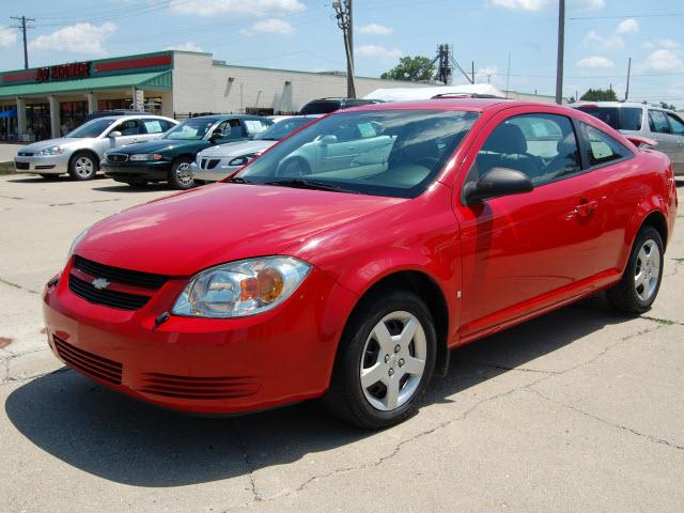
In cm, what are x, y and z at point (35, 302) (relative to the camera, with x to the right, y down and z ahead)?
(-252, 38, 585)

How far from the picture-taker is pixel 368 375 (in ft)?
11.0

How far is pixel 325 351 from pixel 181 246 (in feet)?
2.62

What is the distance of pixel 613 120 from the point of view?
14.0 meters

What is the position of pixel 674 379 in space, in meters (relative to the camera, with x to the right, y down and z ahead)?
(1.98, 0.73, 4.23)

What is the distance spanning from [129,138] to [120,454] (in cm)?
1511

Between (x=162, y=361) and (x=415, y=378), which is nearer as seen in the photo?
(x=162, y=361)

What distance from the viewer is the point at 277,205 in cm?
361

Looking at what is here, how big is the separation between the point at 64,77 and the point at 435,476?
5065 cm

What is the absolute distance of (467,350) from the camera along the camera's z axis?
15.8 ft

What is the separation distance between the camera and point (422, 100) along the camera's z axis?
15.5 feet

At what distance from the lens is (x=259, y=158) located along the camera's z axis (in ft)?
15.6

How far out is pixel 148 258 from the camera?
10.4ft

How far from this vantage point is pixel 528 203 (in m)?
4.18

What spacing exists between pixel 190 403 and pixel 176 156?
12.3 meters

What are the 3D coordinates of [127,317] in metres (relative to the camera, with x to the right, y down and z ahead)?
(-0.92, 0.26, 3.04)

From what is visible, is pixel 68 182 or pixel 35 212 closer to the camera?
pixel 35 212

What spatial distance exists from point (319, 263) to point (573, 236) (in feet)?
6.92

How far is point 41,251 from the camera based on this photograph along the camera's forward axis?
801 cm

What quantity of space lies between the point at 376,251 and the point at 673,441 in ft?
5.60

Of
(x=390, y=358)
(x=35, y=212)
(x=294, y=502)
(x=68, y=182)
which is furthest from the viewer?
(x=68, y=182)

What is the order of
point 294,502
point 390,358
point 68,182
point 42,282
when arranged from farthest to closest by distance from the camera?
point 68,182 → point 42,282 → point 390,358 → point 294,502

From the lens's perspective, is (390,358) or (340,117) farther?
(340,117)
